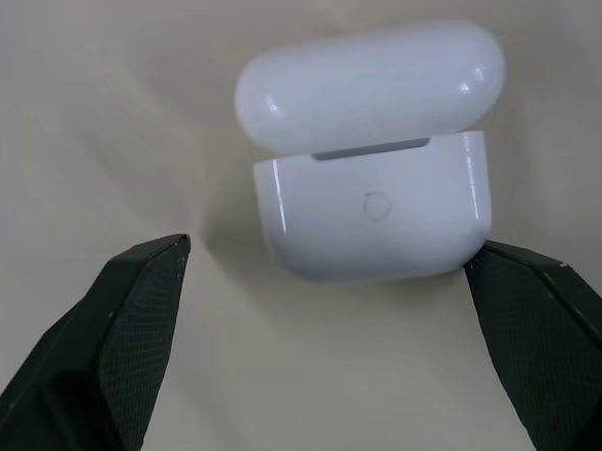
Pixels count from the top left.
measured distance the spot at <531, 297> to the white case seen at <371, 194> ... 0.034 metres.
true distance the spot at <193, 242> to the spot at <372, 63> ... 0.064 metres.
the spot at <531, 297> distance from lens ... 0.072 metres.
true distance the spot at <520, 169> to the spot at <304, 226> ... 0.057 metres.
